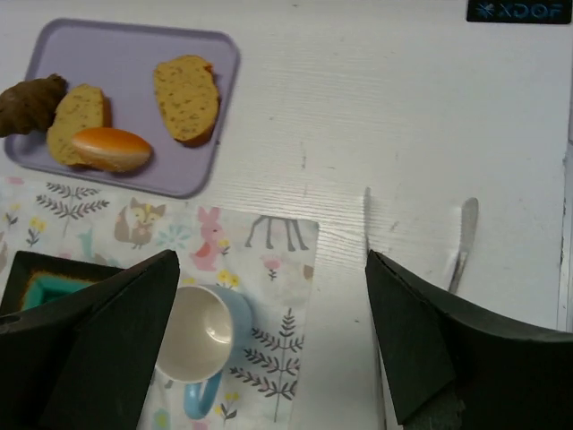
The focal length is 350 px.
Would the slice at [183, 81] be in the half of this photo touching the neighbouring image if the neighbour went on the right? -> no
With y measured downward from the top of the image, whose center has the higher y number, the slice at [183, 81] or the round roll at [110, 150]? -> the round roll
